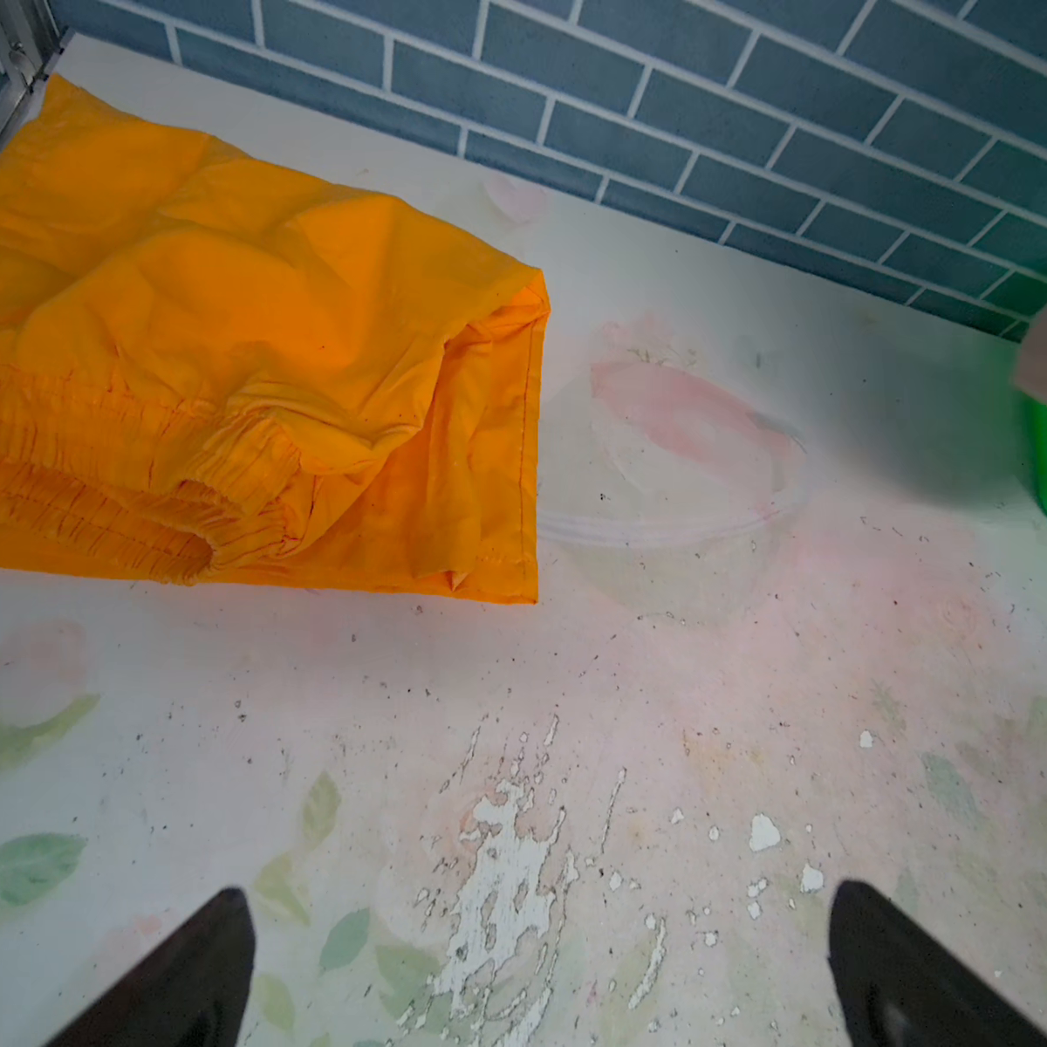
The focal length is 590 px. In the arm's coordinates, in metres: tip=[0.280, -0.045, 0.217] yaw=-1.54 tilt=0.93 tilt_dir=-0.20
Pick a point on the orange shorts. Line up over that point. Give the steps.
Orange shorts: at (195, 380)
Spot straight below the gripper: (398, 876)
Offset right in the picture: about -0.124 m
Offset up in the picture: about 0.210 m
Picture right, in the arm's axes = (cos(yaw), sin(yaw)) = (cos(-1.54), sin(-1.54)) = (0.031, -1.000)
Picture up, in the arm's axes = (-sin(yaw), cos(yaw)) = (1.000, 0.031)
Move = offset right * picture right + offset up * picture up = -0.124 * (0.031, -1.000) + 0.210 * (1.000, 0.031) = (0.206, 0.131) m
New position = tip + move = (0.280, -0.045) + (0.206, 0.131) = (0.486, 0.086) m
Length of the move = sqrt(0.206^2 + 0.131^2) = 0.244 m
Already lined up (within 0.02 m)? 0.244 >= 0.02, so no
